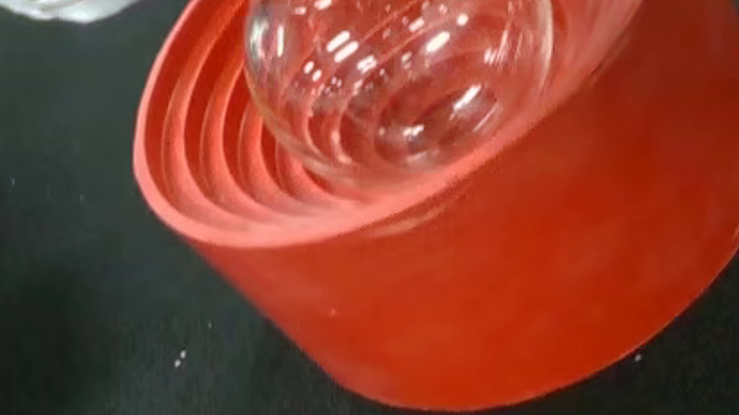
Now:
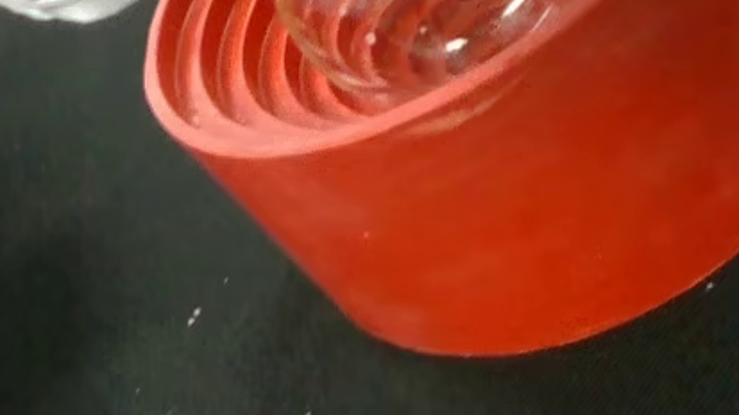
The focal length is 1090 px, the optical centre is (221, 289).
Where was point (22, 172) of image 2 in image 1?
[18, 207]
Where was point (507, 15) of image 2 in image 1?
[461, 106]
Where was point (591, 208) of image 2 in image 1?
[531, 293]
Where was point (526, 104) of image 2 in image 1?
[473, 210]
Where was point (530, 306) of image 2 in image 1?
[480, 372]
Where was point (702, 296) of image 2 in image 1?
[630, 366]
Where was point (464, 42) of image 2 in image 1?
[421, 127]
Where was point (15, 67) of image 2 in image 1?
[10, 100]
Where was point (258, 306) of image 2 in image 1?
[239, 352]
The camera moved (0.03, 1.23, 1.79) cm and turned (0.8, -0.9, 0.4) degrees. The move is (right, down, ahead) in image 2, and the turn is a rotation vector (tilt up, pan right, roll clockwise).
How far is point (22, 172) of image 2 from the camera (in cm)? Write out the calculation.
Match in image 1: (18, 207)
Lens distortion: small
Without the rotation = (18, 207) rotated by (-0.8, 0.9, -0.4) degrees = (35, 224)
Shift in y = 224 - 172 = 52 px
Pixels from centre = 224 - 289 = -65 px
Depth = (focal length * move down - pixels from centre * move ahead) / shift = (1090 * 1.23 - (-65) * 1.79) / 52 = (1340.7 - (-116.35)) / 52 = 1457.05 / 52 = 28.0 cm
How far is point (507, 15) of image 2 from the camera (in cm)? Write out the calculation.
Match in image 1: (461, 106)
Lens distortion: small
Without the rotation = (461, 106) rotated by (-0.8, 0.9, -0.4) degrees = (477, 119)
Shift in y = 119 - 15 = 104 px
Pixels from centre = 119 - 289 = -170 px
Depth = (focal length * move down - pixels from centre * move ahead) / shift = (1090 * 1.23 - (-170) * 1.79) / 104 = (1340.7 - (-304.3)) / 104 = 1645 / 104 = 15.8 cm
